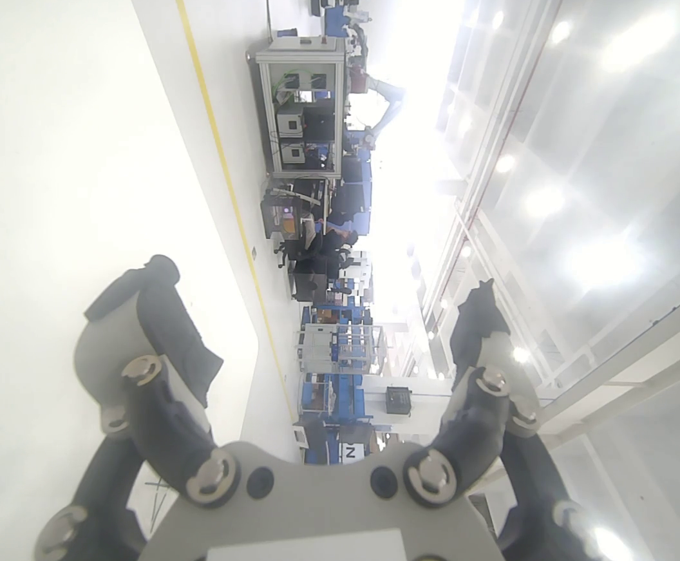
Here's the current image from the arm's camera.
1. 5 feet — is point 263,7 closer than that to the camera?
No.
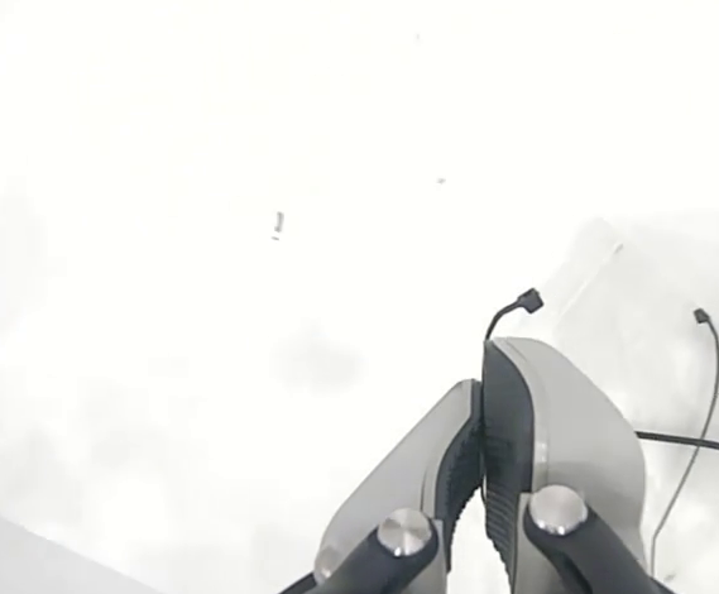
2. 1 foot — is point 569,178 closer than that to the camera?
Yes.
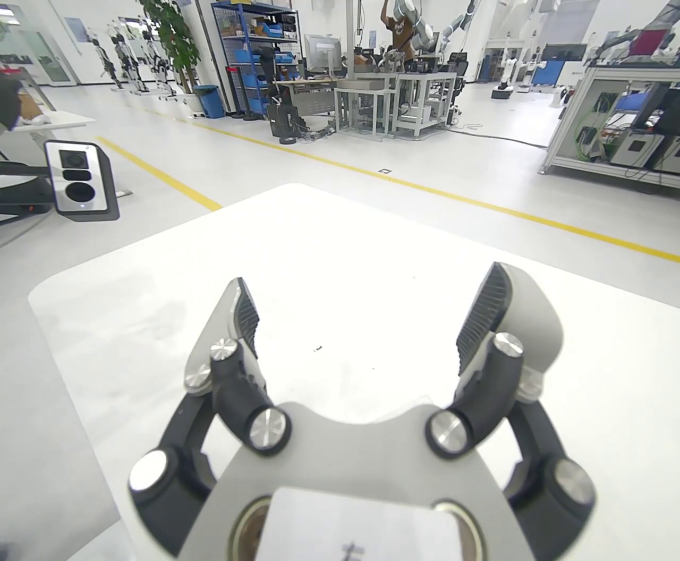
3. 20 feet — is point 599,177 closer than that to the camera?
Yes.
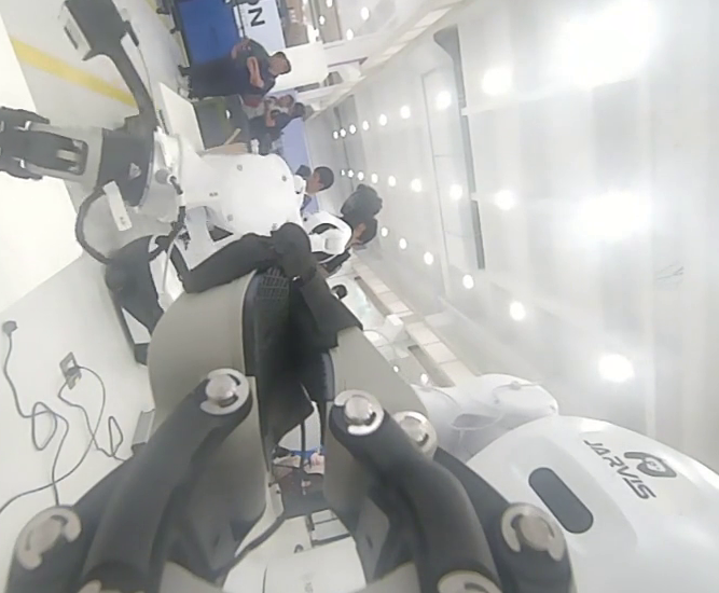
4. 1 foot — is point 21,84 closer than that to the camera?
No.
